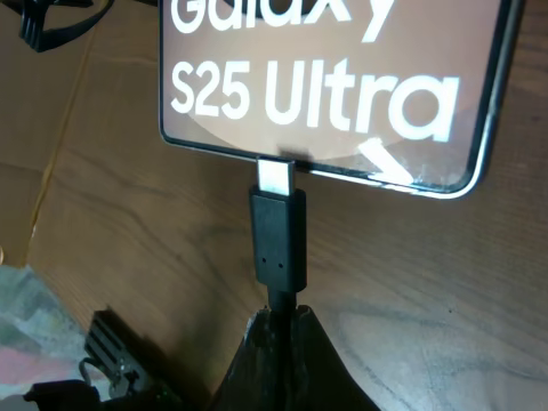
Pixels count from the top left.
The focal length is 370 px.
what depth is pixel 362,292 at
Give it in cm. Answer in JSON.

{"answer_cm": 32.4}

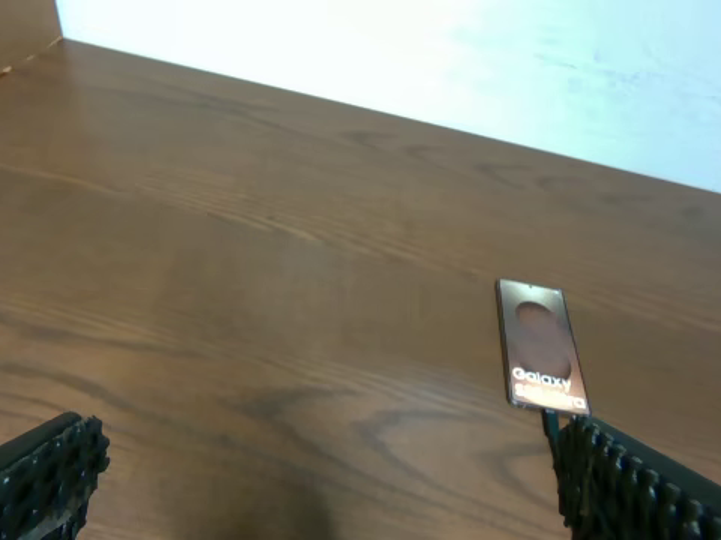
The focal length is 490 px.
what depth is pixel 86,150 at
Give it in cm. Answer in JSON.

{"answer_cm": 59.0}

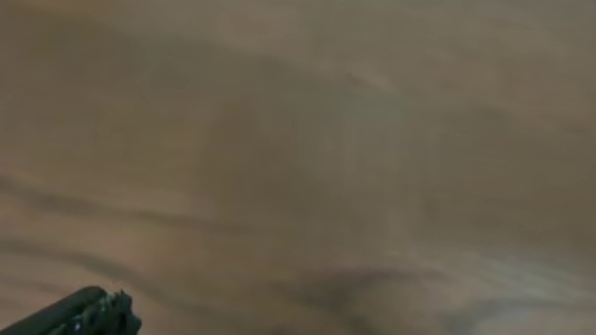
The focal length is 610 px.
what depth is pixel 136,101 at
Give it in cm. Answer in JSON.

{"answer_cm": 53.5}

